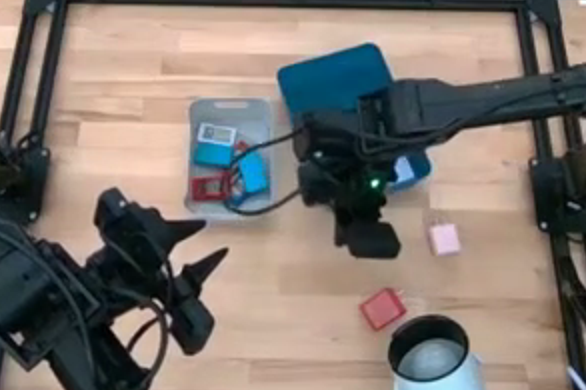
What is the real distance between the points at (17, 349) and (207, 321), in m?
0.160
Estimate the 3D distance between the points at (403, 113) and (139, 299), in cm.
32.8
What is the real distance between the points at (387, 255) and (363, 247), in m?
0.036
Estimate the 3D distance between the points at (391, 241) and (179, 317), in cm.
27.7
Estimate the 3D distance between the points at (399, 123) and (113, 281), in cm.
32.9
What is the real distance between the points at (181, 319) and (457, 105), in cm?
35.4
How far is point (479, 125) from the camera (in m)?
0.690
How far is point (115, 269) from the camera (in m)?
0.587
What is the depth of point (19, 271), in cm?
49.5
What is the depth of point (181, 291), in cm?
60.1
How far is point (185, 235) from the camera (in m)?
0.689
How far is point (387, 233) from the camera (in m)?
0.756
